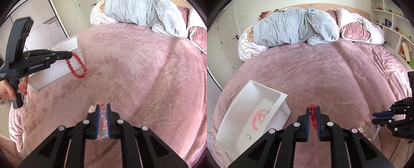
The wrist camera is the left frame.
* **depth to the white box @ [62, 62] (mm):** 263
* **pixel [131, 39] depth from viewpoint (mm):** 355
* **point-to-point distance pixel [76, 48]–the white box @ [62, 62] (mm):** 81
